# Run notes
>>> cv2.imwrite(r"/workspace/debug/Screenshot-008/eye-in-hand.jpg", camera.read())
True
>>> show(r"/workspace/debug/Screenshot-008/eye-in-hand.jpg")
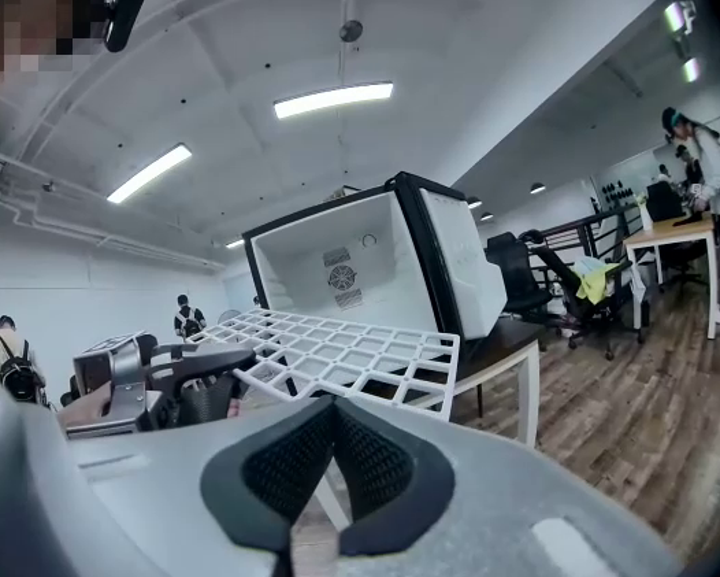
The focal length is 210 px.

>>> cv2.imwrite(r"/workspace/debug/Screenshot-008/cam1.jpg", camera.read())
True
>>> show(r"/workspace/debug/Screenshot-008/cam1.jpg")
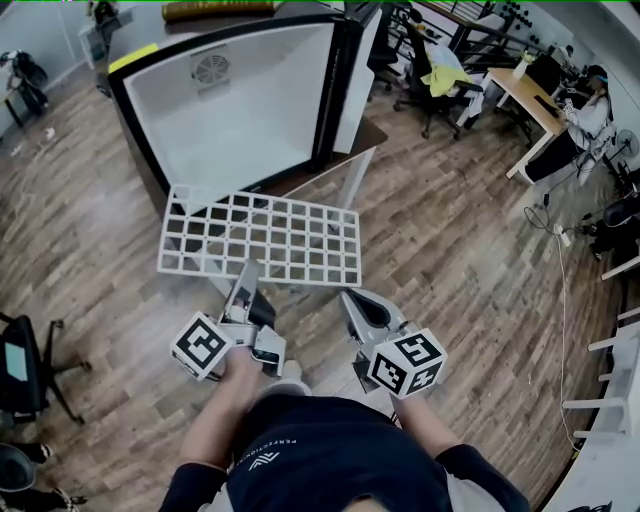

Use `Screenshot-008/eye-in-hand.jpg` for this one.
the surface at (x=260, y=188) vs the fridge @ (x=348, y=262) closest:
The fridge @ (x=348, y=262).
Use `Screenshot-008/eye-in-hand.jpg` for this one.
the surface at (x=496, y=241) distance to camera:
6.8 feet.
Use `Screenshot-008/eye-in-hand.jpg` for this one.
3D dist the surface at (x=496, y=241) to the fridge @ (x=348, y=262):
6.9 feet.
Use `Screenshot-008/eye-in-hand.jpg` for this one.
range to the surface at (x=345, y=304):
2.2 feet.
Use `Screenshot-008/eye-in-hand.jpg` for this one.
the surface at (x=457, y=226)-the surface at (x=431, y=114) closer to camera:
The surface at (x=457, y=226).
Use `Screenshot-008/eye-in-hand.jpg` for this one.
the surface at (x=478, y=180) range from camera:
10.2 feet.
